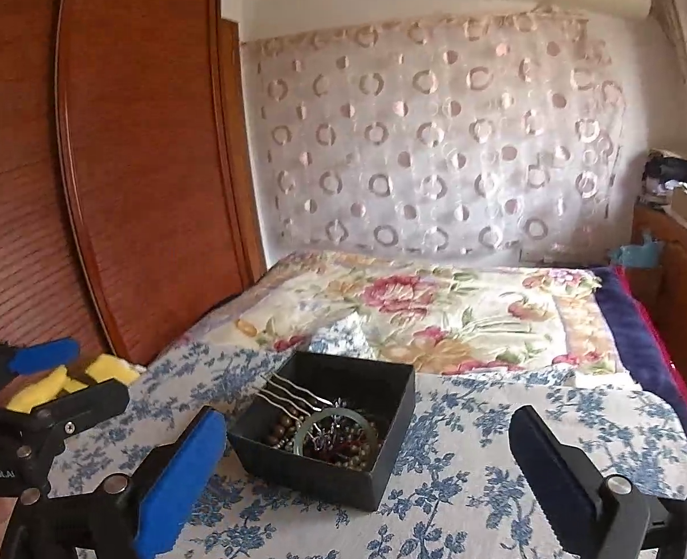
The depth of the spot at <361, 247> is 92 inches.
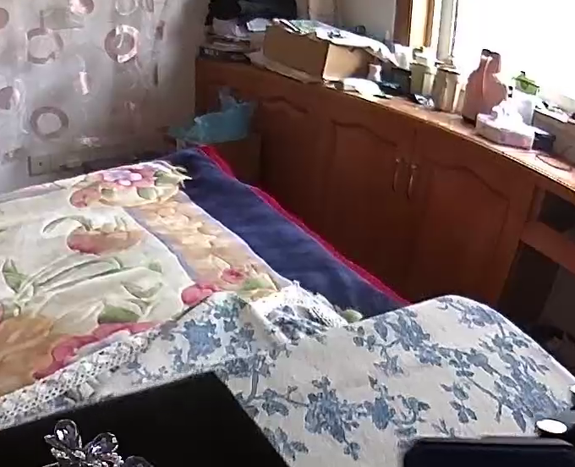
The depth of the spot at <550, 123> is 59 inches.
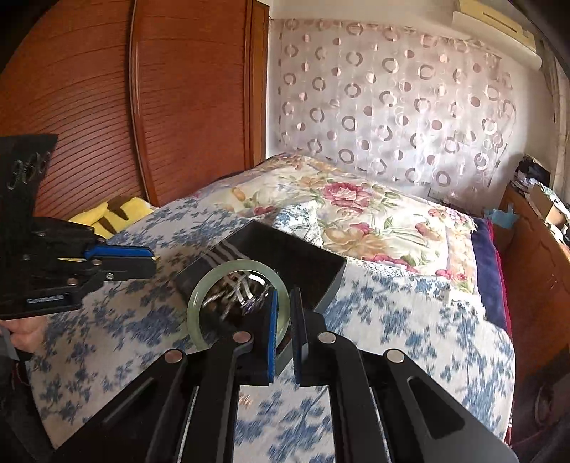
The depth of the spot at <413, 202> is 42 inches.
